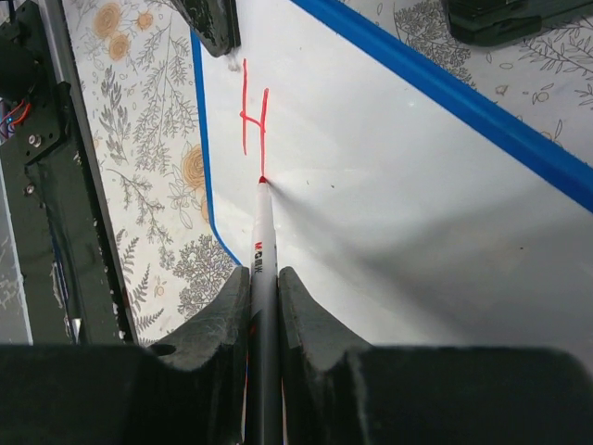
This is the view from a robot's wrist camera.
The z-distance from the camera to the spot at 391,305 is 167 mm.
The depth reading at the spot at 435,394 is 32 mm.
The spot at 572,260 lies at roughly 95 mm from the camera.
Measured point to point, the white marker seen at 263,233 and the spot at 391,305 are 61 mm apart.
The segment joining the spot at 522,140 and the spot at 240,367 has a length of 79 mm.
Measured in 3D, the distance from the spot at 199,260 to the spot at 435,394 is 320 mm.
